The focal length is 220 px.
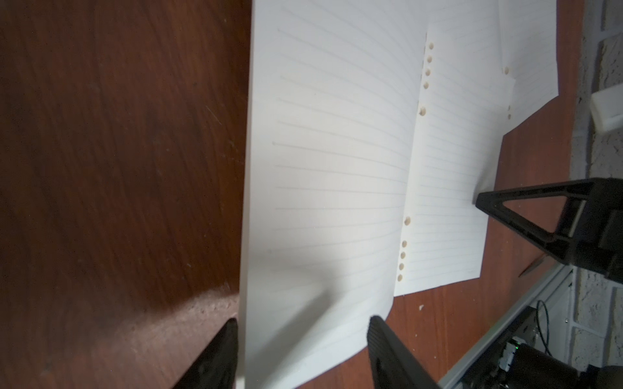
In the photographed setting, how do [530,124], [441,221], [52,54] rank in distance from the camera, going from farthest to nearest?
[530,124] → [441,221] → [52,54]

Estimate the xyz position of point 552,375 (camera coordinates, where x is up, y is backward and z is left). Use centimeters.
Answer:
(-20.4, -26.5, -30.0)

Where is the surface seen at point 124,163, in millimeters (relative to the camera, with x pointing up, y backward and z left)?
(14, -97, 82)

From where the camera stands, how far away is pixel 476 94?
20.4 cm

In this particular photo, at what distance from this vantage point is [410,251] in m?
0.19

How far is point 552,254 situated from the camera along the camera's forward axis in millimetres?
181

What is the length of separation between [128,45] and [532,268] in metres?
0.53

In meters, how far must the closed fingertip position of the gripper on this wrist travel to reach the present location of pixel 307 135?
0.08

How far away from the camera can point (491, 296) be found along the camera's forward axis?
290 mm

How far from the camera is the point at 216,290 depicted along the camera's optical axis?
0.12 meters

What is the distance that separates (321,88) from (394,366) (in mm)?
103

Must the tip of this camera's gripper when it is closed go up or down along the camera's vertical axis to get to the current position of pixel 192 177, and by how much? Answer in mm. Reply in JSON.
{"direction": "up", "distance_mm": 60}

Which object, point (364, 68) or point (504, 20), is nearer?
point (364, 68)

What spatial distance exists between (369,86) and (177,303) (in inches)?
5.59

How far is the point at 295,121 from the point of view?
105 millimetres

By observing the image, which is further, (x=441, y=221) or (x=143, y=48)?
(x=441, y=221)

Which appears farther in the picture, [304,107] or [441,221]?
[441,221]

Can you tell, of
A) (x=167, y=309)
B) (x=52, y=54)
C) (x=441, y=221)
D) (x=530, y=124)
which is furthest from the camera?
(x=530, y=124)

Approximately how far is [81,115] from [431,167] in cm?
21.9

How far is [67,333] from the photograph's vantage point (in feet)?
0.31

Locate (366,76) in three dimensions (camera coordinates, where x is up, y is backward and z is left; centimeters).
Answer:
(5.4, -10.4, -2.8)

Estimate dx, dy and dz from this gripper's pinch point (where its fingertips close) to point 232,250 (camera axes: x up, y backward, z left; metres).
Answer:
(0.022, -0.028, 0.042)

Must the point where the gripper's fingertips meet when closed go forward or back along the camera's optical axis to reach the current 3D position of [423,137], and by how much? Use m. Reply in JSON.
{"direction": "forward", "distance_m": 0.078}

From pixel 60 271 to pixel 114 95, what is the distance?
0.07 metres

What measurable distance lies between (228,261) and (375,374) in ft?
0.28

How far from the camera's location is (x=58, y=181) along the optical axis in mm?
88

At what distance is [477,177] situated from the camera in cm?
22.5
